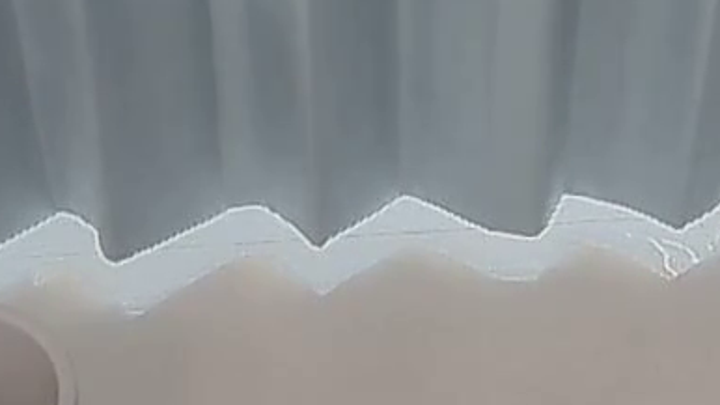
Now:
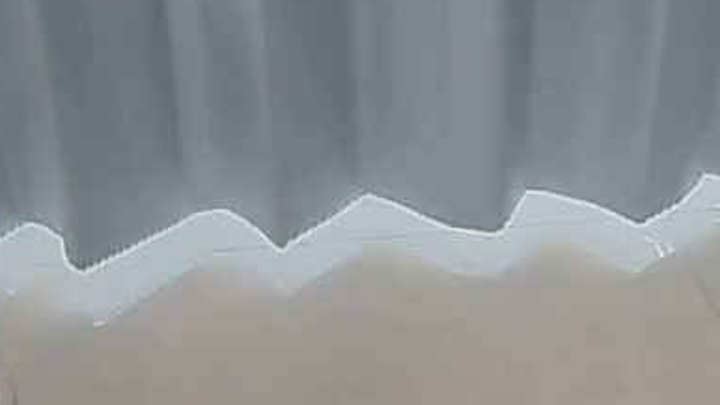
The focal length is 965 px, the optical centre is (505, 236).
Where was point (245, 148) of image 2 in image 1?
[284, 143]
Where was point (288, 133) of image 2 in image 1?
[329, 129]
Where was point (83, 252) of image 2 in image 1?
[116, 244]
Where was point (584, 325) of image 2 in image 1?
[621, 324]
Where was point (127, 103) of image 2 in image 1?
[169, 94]
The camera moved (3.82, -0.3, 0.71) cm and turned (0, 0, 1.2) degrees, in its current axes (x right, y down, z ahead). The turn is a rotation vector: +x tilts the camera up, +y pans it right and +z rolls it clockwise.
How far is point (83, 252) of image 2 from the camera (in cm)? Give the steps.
In image 1: (116, 244)
Lens distortion: too large to triangulate
Estimated depth ≈ 95.1 cm
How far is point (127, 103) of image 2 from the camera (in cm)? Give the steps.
In image 1: (169, 94)
Lens distortion: too large to triangulate
Estimated depth ≈ 93.3 cm
